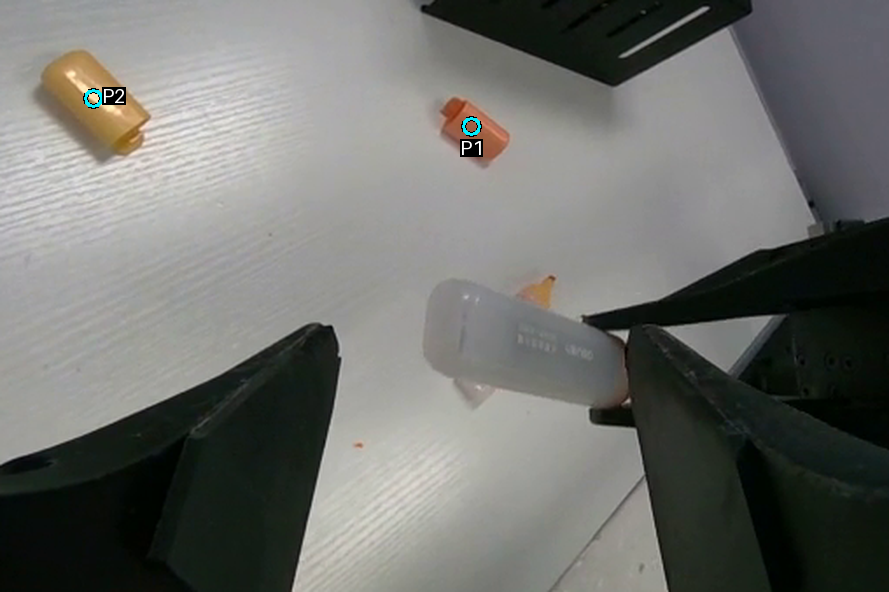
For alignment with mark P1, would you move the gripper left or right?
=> left
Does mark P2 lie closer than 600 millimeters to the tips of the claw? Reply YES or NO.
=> YES.
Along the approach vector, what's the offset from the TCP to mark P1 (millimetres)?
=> 253
